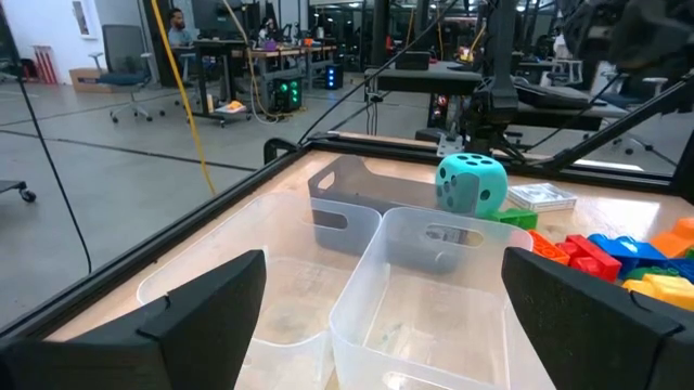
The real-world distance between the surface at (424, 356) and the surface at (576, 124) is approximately 1050 mm.
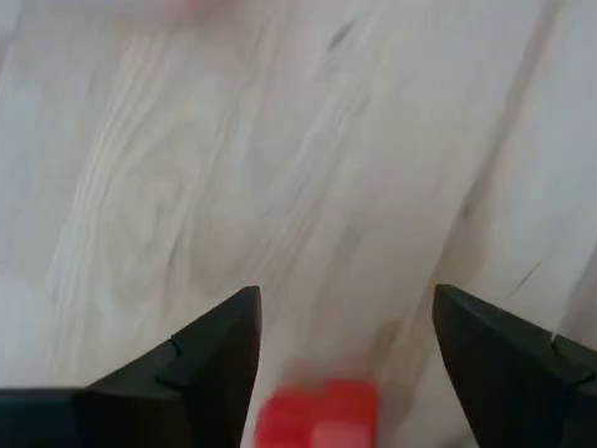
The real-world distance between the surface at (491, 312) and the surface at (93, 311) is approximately 150 mm.
